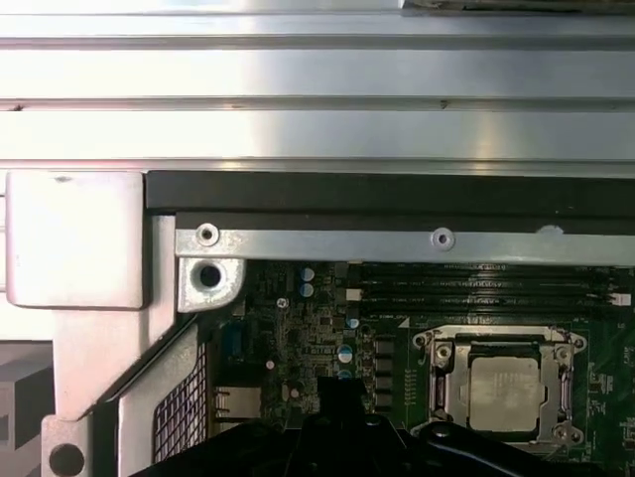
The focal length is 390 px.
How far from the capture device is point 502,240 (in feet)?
0.28

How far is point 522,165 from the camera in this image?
0.842 feet

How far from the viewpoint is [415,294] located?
0.23m

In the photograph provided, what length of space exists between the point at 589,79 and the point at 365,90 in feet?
0.48

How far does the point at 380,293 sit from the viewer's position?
0.762 feet

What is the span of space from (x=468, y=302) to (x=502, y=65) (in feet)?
0.52

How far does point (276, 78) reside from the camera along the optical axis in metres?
0.25

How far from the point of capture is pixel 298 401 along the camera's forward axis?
0.24 meters

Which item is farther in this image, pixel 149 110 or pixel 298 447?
pixel 149 110

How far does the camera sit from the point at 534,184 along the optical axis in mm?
82

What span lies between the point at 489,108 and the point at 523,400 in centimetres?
18.4

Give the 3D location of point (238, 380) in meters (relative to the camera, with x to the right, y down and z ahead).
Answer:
(-0.043, 0.075, 0.215)

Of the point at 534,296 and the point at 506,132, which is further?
the point at 506,132

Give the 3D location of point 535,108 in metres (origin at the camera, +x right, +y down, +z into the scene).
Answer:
(0.144, -0.089, 0.256)

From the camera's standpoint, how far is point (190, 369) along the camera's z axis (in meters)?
0.10

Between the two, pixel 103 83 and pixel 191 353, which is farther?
pixel 103 83

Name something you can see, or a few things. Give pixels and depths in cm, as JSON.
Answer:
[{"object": "cpu", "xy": [506, 391], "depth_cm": 22.7}]

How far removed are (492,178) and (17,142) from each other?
286mm
